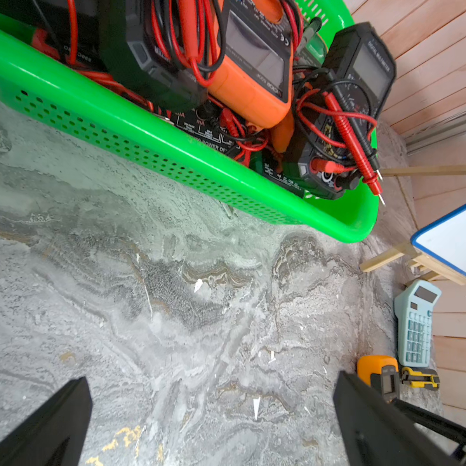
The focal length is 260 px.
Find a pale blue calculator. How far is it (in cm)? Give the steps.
Position in the image: (417, 299)
Edges: (406, 365), (420, 280)
Apparent size = √((420 - 406)² + (365 - 280)²) = 86 px
Real size ≈ 14.0 cm
Distance from the camera = focal length · real size / apparent size = 260 · 14.0 / 86 = 42.3 cm
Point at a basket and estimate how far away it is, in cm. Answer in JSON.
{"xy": [46, 91], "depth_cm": 10.6}
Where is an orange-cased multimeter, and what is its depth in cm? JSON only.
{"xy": [251, 84], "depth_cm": 17.7}
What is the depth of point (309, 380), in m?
0.310
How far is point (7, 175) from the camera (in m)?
0.171
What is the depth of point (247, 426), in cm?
24.9
